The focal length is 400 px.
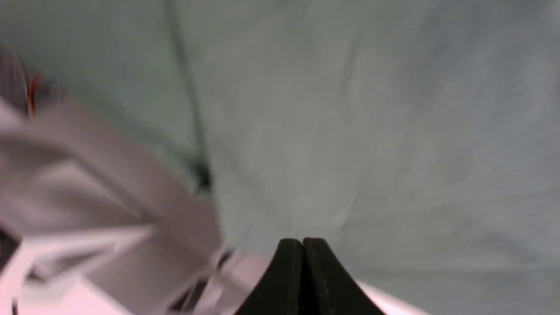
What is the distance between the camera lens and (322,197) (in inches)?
12.27

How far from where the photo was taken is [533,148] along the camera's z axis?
24.1 centimetres

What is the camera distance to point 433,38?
0.230 m

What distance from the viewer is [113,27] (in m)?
0.290

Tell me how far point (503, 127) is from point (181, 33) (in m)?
0.220

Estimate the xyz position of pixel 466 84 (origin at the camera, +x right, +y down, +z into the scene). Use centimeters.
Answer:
(10.4, -4.7, 23.3)

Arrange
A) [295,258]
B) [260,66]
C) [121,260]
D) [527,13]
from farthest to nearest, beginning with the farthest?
[121,260] → [260,66] → [527,13] → [295,258]

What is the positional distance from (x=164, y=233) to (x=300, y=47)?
313 millimetres

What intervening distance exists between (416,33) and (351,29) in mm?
38

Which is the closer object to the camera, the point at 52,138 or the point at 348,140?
the point at 348,140

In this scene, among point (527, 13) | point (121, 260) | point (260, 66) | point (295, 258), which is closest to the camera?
point (295, 258)

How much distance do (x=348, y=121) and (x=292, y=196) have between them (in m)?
0.084

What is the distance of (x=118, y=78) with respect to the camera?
1.013ft

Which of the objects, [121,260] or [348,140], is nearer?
[348,140]

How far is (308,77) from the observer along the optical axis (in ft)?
0.881

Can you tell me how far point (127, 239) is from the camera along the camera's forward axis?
1.452 ft

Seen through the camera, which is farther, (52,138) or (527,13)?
(52,138)

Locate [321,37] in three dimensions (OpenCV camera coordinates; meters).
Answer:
(0.021, -0.081, 0.253)

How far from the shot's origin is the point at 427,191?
0.271 metres

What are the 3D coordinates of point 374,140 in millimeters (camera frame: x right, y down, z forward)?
(59, -16, 271)

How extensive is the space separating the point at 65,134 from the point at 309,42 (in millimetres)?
340

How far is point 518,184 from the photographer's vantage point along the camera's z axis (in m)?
0.248
